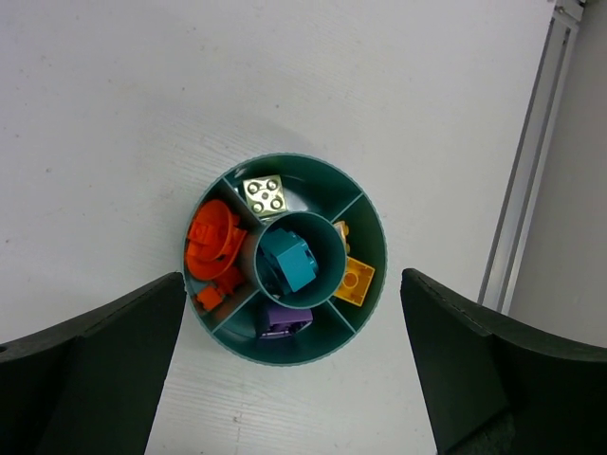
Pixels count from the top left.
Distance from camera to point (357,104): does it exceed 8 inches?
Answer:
Yes
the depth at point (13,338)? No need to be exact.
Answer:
Approximately 29 centimetres
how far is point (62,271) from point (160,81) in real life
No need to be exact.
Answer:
Approximately 18 centimetres
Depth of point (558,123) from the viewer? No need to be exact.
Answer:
Approximately 49 centimetres
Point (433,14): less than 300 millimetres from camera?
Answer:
No
